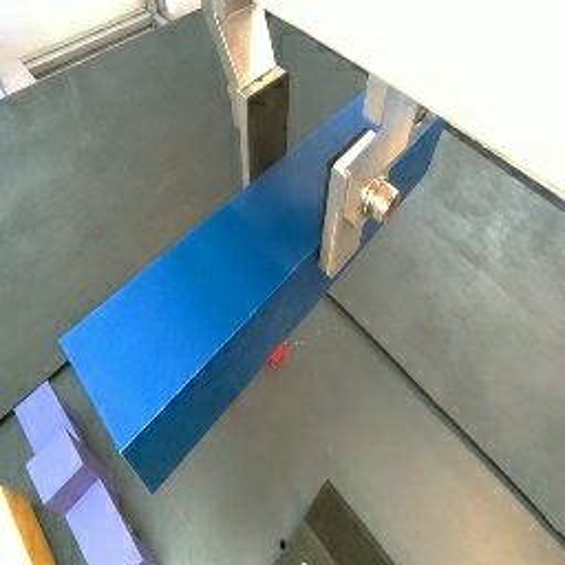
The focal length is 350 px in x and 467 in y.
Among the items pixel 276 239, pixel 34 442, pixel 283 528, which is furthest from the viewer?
pixel 283 528

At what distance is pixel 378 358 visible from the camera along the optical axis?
0.426 m

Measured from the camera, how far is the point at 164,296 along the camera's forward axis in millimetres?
130

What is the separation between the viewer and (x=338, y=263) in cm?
15.0

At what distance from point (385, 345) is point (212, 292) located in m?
0.334

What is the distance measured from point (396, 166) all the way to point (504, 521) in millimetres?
333

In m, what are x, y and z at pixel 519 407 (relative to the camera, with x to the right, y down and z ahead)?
(0.261, 0.098, 0.367)

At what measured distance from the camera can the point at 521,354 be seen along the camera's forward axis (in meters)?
0.368

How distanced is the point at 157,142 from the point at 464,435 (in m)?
0.451

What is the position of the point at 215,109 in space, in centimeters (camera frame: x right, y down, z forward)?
(-8.4, -18.4, 48.0)

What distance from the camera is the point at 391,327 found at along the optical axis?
1.384 feet

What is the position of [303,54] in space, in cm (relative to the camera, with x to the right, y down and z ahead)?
(3.9, -24.6, 48.8)

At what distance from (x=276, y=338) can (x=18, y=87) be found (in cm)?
70.0

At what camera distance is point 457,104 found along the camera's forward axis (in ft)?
0.211

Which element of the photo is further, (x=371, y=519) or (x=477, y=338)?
(x=477, y=338)

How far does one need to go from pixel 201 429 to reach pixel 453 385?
13.47 inches

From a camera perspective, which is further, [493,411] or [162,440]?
[493,411]

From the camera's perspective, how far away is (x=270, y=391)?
15.67 inches

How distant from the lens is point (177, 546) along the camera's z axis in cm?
32.4

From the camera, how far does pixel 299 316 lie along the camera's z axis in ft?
0.555

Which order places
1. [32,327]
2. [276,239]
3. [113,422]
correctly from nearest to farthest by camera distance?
[113,422] < [276,239] < [32,327]

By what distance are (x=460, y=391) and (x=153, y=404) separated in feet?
1.232

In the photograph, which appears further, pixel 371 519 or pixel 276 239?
pixel 371 519
